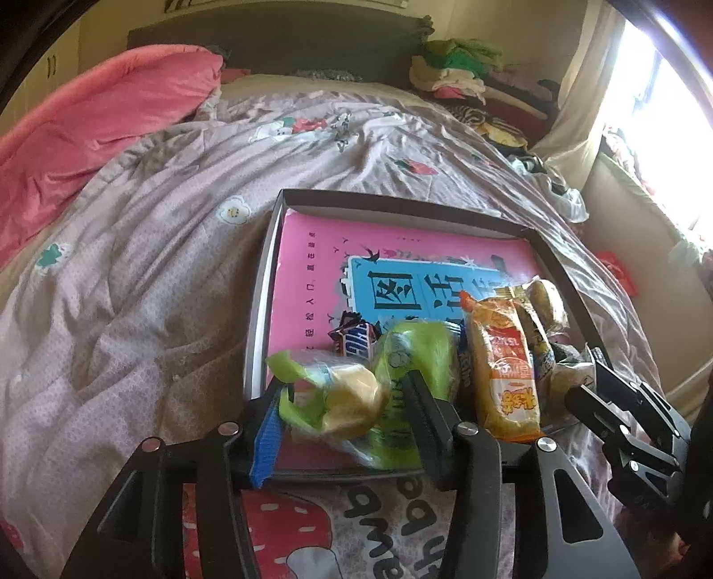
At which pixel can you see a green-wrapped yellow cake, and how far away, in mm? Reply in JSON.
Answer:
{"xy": [351, 396], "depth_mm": 105}

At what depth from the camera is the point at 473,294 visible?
0.736ft

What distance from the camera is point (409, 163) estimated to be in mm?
402

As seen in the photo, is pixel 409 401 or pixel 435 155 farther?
pixel 435 155

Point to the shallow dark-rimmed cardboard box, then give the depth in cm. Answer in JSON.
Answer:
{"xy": [401, 203], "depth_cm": 25.4}

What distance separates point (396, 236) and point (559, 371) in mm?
186

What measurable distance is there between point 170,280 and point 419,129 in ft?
2.137

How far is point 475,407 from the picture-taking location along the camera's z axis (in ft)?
0.421

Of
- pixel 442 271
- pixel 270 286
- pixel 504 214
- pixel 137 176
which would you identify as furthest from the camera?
pixel 504 214

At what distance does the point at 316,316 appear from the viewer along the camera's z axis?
0.613 ft

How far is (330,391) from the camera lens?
4.10 inches

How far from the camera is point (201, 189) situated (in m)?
0.243

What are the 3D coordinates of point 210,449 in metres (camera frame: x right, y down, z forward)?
(-0.040, 0.041, 0.063)

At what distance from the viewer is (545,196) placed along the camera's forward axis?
0.974 m

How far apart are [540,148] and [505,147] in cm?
25.6

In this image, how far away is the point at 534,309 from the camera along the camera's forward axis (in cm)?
20.1

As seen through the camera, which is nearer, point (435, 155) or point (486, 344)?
point (486, 344)

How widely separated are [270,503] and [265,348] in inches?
3.71

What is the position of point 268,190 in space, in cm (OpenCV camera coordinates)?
(-8.6, -11.9, 25.9)
